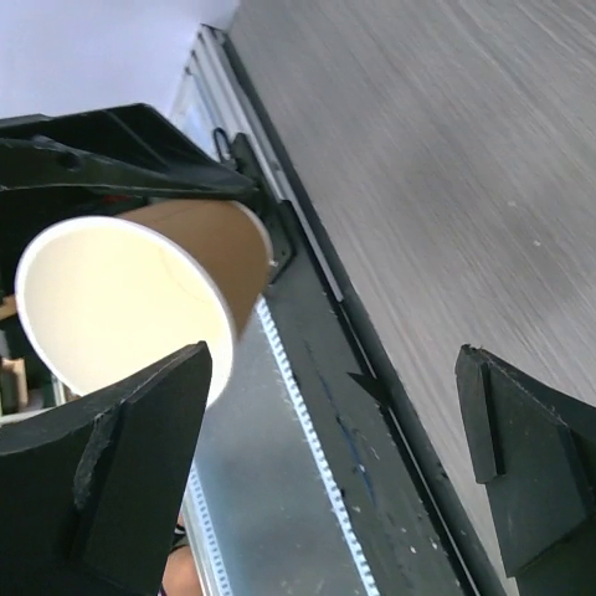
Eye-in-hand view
<question>How far is the tan paper cup from where the fingertips are? In centimeters, please. Tell me briefly.</question>
<answer>It measures 11.6 cm.</answer>
